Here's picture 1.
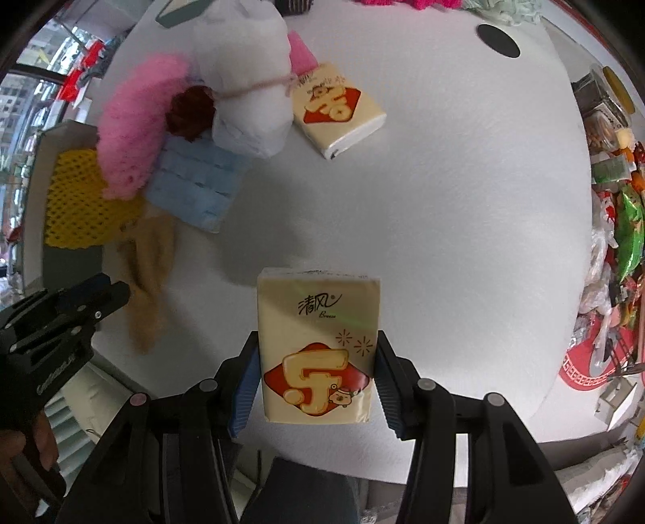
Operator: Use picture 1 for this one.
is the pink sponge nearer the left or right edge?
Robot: left
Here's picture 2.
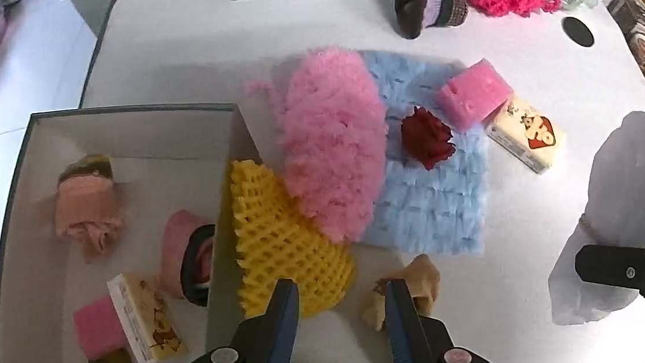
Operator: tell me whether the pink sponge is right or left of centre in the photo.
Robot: right
